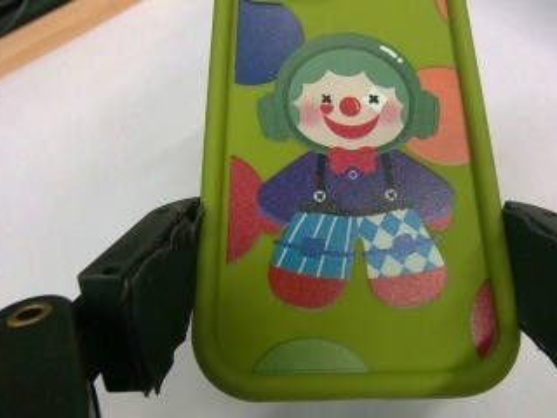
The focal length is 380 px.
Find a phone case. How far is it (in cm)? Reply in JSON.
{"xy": [354, 303], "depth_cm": 8.1}
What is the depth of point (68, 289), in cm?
19.9
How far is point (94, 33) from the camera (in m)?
0.306
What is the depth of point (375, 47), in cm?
10.1
